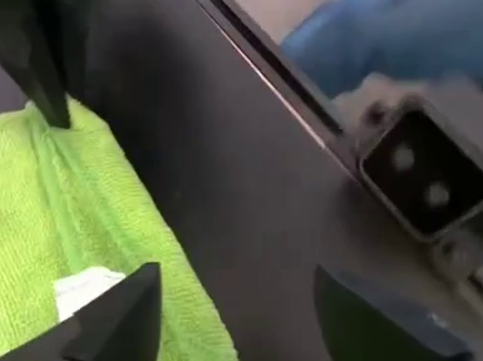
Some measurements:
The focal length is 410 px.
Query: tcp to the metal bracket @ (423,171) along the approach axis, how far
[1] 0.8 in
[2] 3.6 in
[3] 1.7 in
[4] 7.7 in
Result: [3]
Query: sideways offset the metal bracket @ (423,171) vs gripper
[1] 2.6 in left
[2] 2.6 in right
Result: [2]
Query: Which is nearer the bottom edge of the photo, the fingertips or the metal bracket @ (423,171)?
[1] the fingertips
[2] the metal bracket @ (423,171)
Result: [1]
